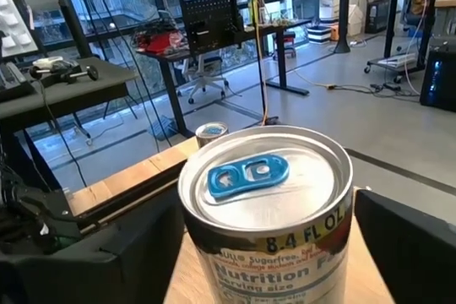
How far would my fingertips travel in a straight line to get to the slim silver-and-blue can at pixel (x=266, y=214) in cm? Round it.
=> approx. 4 centimetres
